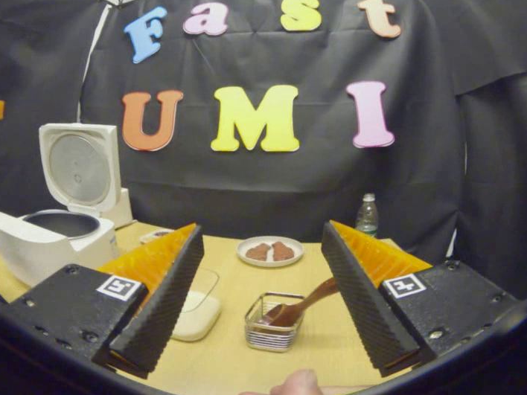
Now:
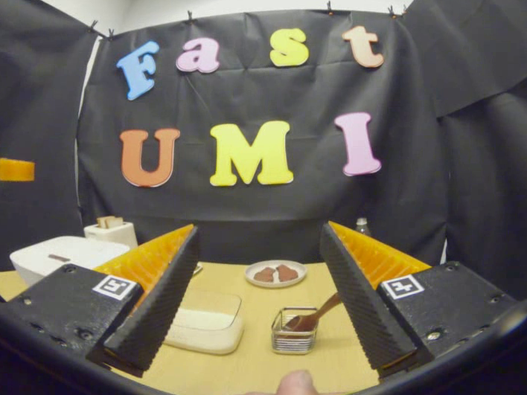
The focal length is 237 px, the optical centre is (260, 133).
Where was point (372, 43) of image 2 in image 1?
[389, 14]
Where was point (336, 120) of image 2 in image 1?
[348, 88]
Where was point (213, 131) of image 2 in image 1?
[217, 93]
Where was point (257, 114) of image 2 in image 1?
[264, 77]
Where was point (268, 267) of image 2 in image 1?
[263, 243]
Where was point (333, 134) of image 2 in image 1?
[344, 102]
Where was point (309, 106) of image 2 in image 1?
[320, 72]
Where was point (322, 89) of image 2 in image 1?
[335, 55]
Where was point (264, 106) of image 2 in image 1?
[272, 70]
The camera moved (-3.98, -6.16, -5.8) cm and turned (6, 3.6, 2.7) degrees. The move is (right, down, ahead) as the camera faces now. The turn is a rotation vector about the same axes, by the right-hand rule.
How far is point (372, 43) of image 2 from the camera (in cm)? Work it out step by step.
In image 1: (389, 14)
Lens distortion: too large to triangulate
Estimated depth ≈ 107.3 cm
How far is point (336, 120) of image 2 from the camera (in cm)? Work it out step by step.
In image 1: (348, 88)
Lens distortion: too large to triangulate
Estimated depth ≈ 98.5 cm
